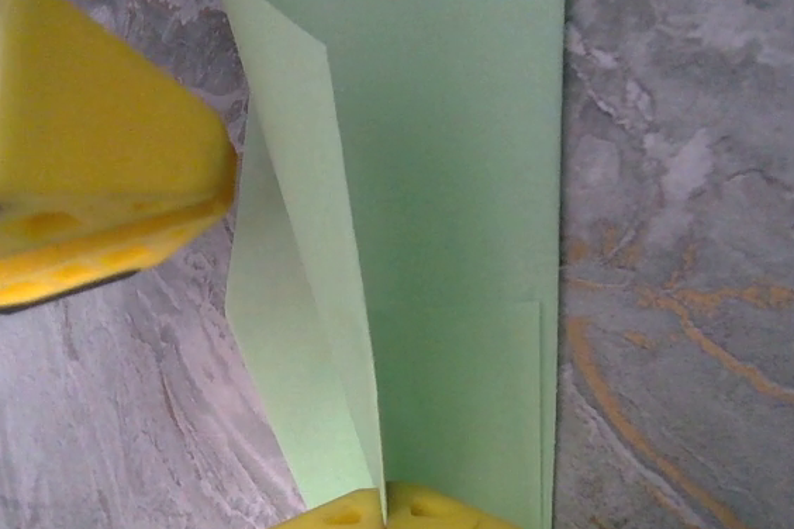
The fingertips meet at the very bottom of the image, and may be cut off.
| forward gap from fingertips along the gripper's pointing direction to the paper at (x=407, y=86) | 50 millimetres |
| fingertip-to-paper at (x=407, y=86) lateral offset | 5 millimetres to the right |
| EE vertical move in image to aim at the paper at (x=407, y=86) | up |
